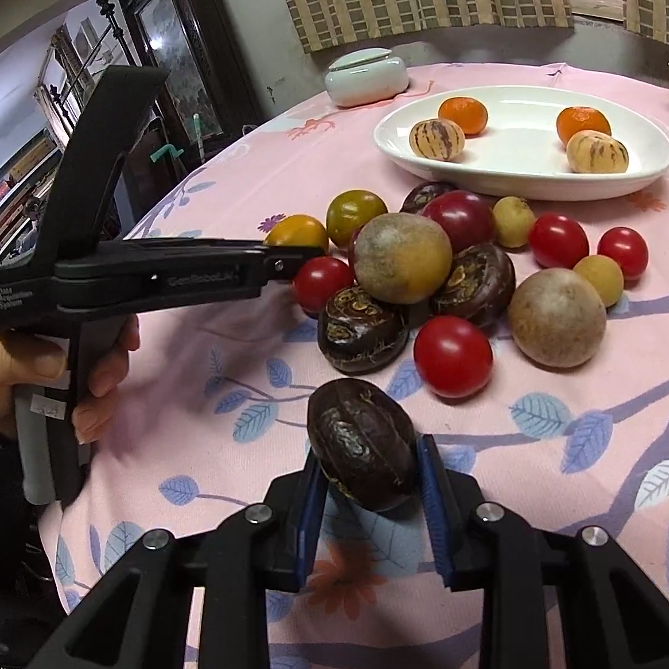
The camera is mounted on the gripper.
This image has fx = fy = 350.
- If this photo were flipped horizontally, which side would the plate at (518, 155) be on, left or right?
A: left B: right
- A
- For which would a laser rangefinder at the camera measure a shorter light flight time: the yellow fruit at (298, 230) or the white jar?
A: the white jar B: the yellow fruit
- B
- If the plate at (518, 155) swapped spots with whatever lies at the centre of the frame, would the centre item head right or left?
A: right B: left
- A
- To stretch a string straight from the camera to one object, which needs the shorter string, the dark fruit at (362, 437) or the white jar?
A: the white jar B: the dark fruit
- B
